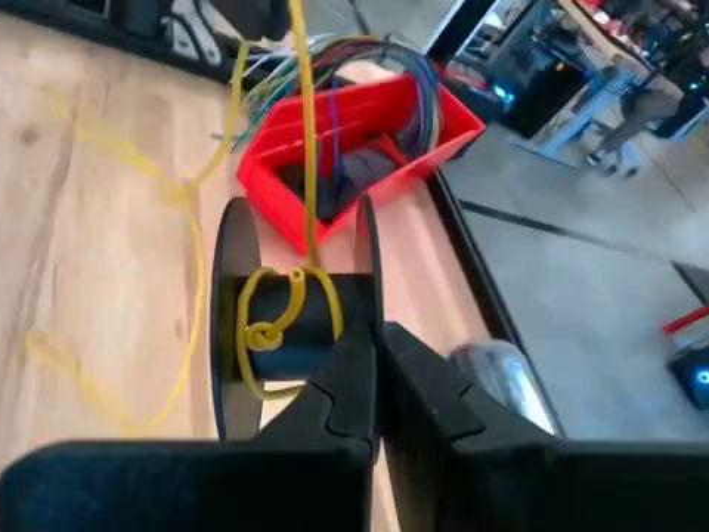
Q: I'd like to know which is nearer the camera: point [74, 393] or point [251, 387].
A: From the camera's viewpoint, the closer of point [74, 393] and point [251, 387] is point [251, 387].
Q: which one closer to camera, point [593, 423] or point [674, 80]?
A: Of point [593, 423] and point [674, 80], the one in front from the camera's view is point [593, 423].
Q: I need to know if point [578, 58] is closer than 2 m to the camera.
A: no
